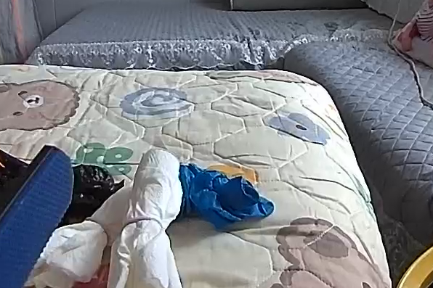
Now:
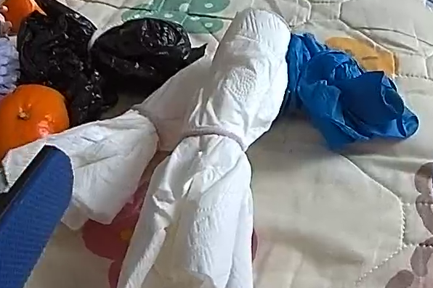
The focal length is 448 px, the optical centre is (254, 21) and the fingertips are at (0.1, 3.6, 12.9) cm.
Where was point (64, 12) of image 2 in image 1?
[21, 165]
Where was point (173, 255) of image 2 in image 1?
[135, 277]
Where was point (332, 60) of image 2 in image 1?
[209, 176]
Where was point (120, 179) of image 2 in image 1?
[89, 258]
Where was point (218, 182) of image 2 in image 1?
[152, 239]
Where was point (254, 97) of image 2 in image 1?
[163, 199]
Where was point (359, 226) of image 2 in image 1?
[243, 266]
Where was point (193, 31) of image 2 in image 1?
[112, 173]
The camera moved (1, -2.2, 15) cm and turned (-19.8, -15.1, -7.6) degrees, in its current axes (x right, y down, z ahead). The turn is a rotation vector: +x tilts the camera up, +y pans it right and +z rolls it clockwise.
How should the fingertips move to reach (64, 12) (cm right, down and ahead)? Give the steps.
In image 1: (21, 165)
Lens distortion: too large to triangulate
Depth ≈ 30.0 cm
Right of the camera ≈ -13.6 cm
Down from the camera ≈ -0.6 cm
Offset = (right, down, depth) - fingertips = (-13.6, -0.6, 30.0) - (0.1, 3.6, 12.9) = (-13.7, -4.2, 17.1) cm
Between the fingers? no
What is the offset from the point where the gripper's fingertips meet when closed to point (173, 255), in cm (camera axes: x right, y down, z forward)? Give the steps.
In image 1: (135, 277)
Lens distortion: too large to triangulate
Depth ≈ 13.9 cm
Right of the camera ≈ -2.8 cm
Down from the camera ≈ 8.2 cm
Offset = (right, down, depth) - fingertips = (-2.8, 8.2, 13.9) - (0.1, 3.6, 12.9) = (-2.9, 4.6, 1.0) cm
Between the fingers? no
